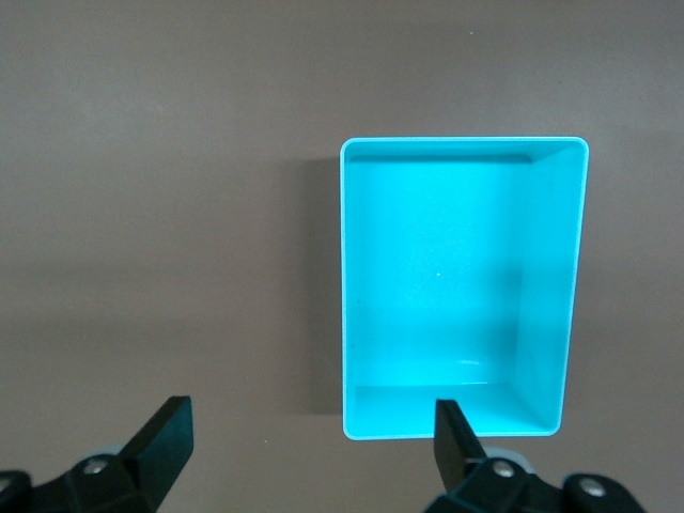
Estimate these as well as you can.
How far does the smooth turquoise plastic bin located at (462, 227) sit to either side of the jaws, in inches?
right by 6.2 in
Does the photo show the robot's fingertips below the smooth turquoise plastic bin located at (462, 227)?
yes
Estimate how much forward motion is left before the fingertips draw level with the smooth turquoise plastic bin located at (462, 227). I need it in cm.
about 34.8 cm
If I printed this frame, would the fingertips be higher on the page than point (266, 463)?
yes
